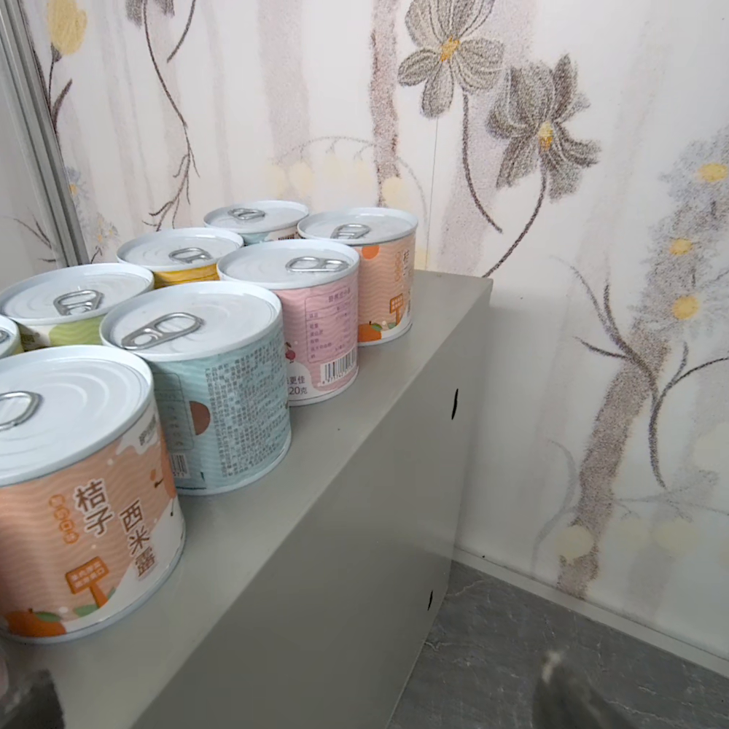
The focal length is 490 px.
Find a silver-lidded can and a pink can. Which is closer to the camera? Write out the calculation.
Silver-lidded can: at (201, 329), depth ≈ 19.9 cm
Pink can: at (308, 272), depth ≈ 24.9 cm
Depths: 19.9 < 24.9
Closer: silver-lidded can
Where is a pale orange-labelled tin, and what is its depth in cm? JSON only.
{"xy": [31, 447], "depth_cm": 14.0}
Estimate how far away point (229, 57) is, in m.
0.552
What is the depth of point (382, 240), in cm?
28.2
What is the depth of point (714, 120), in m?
0.364
